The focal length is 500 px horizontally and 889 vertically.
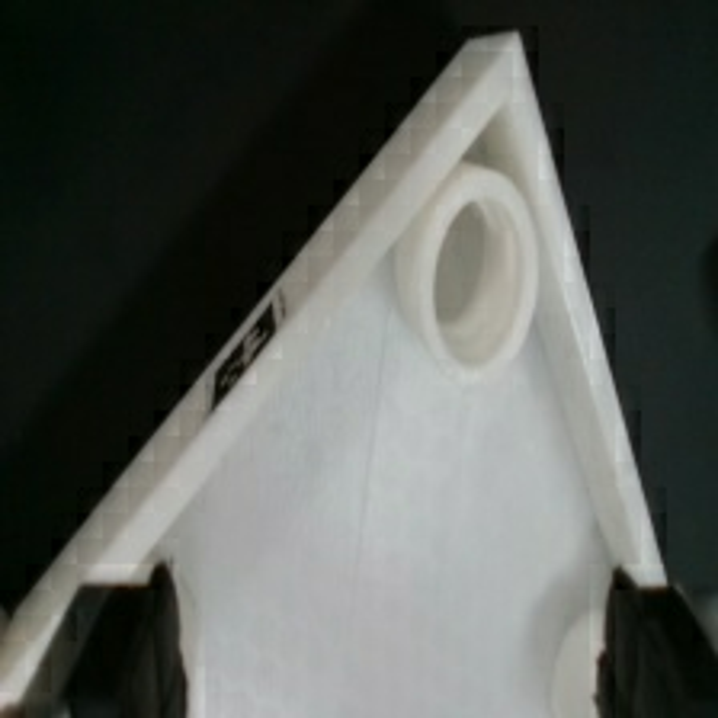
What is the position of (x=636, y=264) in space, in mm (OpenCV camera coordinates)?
(94, -17, 176)

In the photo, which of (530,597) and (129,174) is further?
(530,597)

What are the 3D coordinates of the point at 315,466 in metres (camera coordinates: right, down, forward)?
(-0.015, 0.020, 0.159)

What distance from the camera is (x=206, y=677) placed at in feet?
0.53

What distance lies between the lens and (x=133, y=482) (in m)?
0.14

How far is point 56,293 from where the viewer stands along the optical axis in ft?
0.45

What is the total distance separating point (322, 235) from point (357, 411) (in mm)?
35

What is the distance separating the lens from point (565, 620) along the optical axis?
0.19 m

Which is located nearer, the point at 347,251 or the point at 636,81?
the point at 347,251

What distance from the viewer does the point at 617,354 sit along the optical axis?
18.0 cm

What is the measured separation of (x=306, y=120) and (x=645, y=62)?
0.363 ft

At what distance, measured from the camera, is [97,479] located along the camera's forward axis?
146 mm

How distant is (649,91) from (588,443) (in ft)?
0.22

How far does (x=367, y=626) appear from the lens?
0.17m

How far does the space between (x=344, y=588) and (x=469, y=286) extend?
69 millimetres

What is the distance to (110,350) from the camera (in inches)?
5.57

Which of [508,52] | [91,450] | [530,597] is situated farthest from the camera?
[530,597]

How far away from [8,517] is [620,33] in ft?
0.66

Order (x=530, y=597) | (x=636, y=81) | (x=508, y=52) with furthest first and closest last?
(x=530, y=597) → (x=636, y=81) → (x=508, y=52)

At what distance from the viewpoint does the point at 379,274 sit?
0.505 feet

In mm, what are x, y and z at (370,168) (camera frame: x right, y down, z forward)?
(2, -30, 147)

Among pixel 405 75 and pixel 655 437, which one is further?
pixel 655 437

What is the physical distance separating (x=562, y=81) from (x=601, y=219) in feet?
0.10
